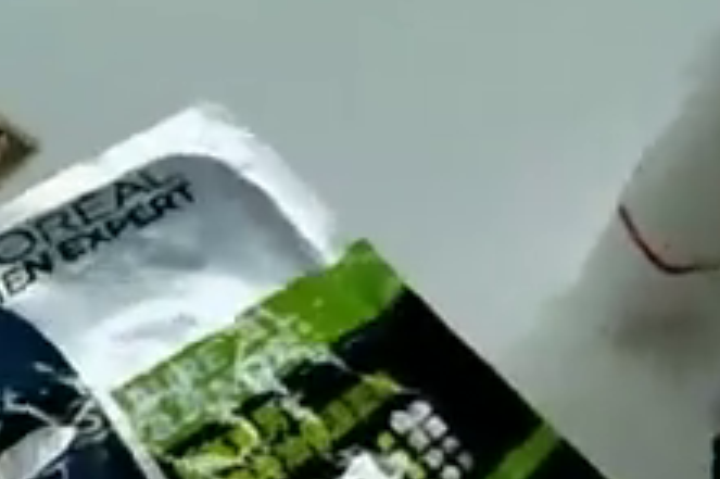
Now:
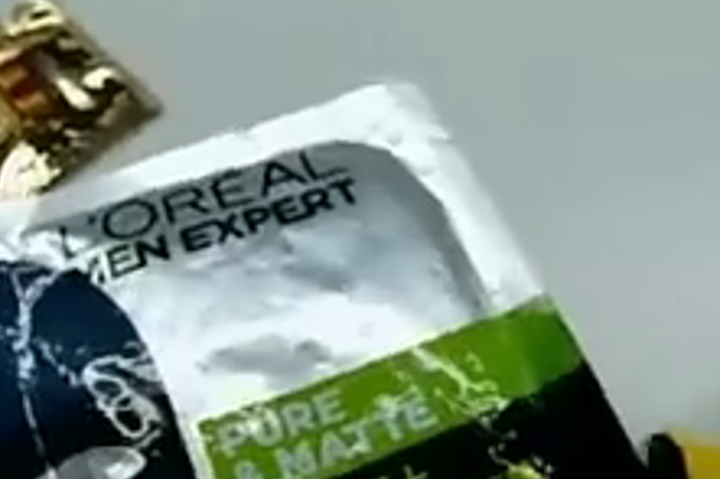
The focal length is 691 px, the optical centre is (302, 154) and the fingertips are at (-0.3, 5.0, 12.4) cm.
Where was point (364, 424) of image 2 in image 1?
[242, 366]
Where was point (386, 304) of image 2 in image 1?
[237, 273]
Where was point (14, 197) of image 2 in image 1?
out of view
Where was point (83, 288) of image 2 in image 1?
out of view
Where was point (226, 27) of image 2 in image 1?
[78, 72]
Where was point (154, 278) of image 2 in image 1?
[45, 288]
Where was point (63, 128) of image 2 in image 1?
out of view
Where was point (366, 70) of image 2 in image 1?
[190, 95]
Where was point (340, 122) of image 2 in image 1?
[169, 140]
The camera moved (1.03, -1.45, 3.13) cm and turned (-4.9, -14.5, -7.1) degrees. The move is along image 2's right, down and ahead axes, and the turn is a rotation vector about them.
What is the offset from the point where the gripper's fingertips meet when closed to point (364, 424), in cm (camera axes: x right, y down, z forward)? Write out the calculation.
In image 1: (242, 366)
Lens distortion: large, but it mostly cancels out here
Corrected for the turn = (242, 366) rotated by (4.9, 14.5, 7.1) degrees = (395, 306)
Parallax in y = 306 − 424 = -118 px
Pixels from centre = 306 − 154 = 152 px
Depth = (focal length × move down − pixels from centre × move ahead) / parallax = (691 × (-1.45) − 152 × 3.13) / (-118) = (-1001.95 − 475.76) / (-118) = -1477.71 / (-118) = 12.5 cm
Right of the camera ≈ 1.2 cm
Down from the camera ≈ 5.2 cm
From the fingertips = (right, down, depth) − fingertips = (1.2, 5.2, 12.5) − (-0.3, 5.0, 12.4) = (1.5, 0.2, 0.1) cm
Would closing now pinch that exact spot? yes
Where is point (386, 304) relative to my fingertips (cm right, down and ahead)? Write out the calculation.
In image 1: (237, 273)
Lens distortion: small
Corrected for the turn = (237, 273) rotated by (4.9, 14.5, 7.1) degrees = (402, 215)
Parallax in y = 215 − 304 = -89 px
Pixels from centre = 215 − 154 = 61 px
Depth = (focal length × move down − pixels from centre × move ahead) / parallax = (691 × (-1.45) − 61 × 3.13) / (-89) = (-1001.95 − 190.93) / (-89) = -1192.88 / (-89) = 13.4 cm
Right of the camera = (x − centre x) × depth / focal length = (386 − 302) × 13.4 / 691 = 1.6 cm
Down from the camera = (y − centre y) × depth / focal length = (304 − 154) × 13.4 / 691 = 2.9 cm
From the fingertips = (right, down, depth) − fingertips = (1.6, 2.9, 13.4) − (-0.3, 5.0, 12.4) = (1.9, -2.1, 1.0) cm
Would closing now pinch that exact spot? no
